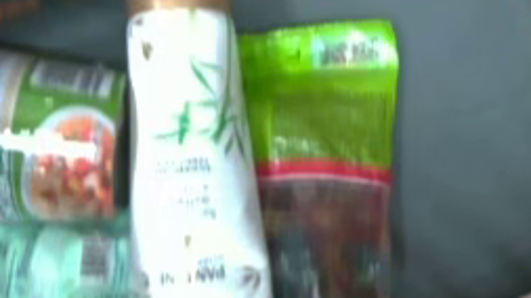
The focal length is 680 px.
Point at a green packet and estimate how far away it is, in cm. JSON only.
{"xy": [317, 70], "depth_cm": 36.2}
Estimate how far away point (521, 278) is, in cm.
36.5
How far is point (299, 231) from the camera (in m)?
0.334
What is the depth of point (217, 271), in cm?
31.0
